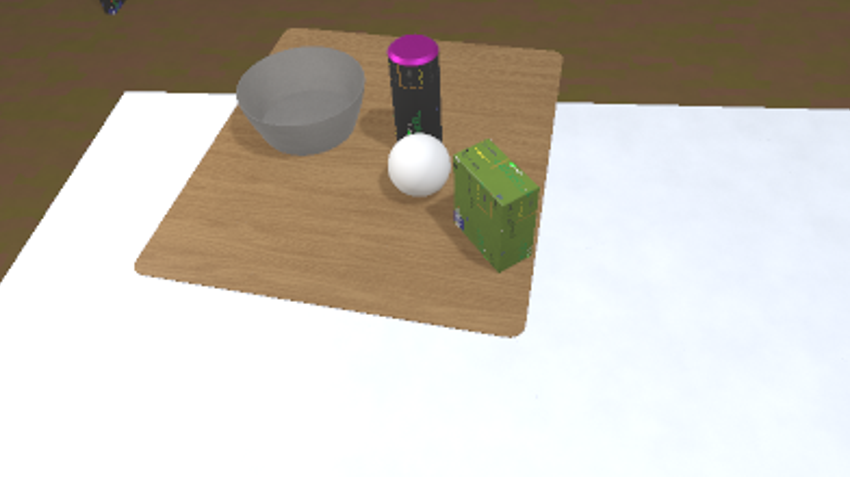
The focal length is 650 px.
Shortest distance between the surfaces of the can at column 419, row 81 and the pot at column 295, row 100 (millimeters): 40
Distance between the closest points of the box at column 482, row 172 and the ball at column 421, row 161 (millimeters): 31
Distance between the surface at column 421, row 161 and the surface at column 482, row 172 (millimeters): 91
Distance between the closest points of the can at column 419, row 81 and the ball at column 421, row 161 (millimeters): 11
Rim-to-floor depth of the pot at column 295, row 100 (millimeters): 54
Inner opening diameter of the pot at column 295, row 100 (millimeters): 146
